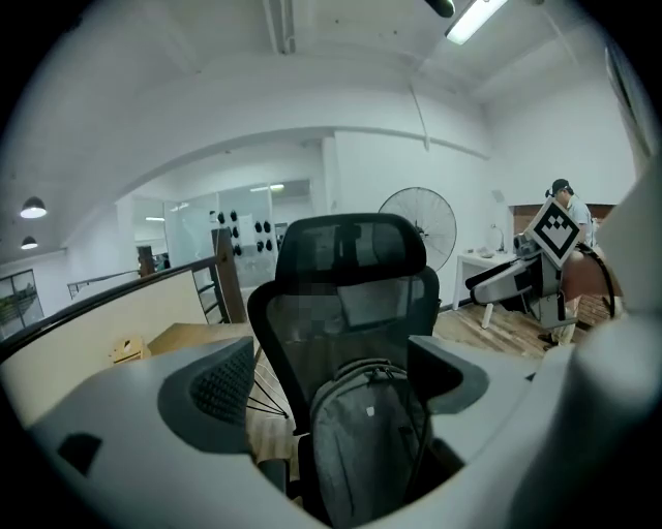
[request] The point at 196,314 nearer to the lens than the point at 217,152?
[reply] Yes
[request] Camera-to-point at 353,376 range (cm)? A rough figure will do. Leave out the unit.
[reply] 33
[request] Is the point at 226,310 less than 80 centimeters out from the lens?
[reply] No
[request] How much distance lies between the point at 196,314 and the point at 217,152, point to point (cm)? A rough figure will do. Leave out the unit.
[reply] 165
[request] how far past the point at 371,220 is the point at 417,214, depth-wise
Answer in cm. A rough figure will do. Leave out the unit.
[reply] 82
[request] What distance is the point at 222,232 from the camera at (cm)? A rough figure will do. Leave out the unit.
[reply] 138
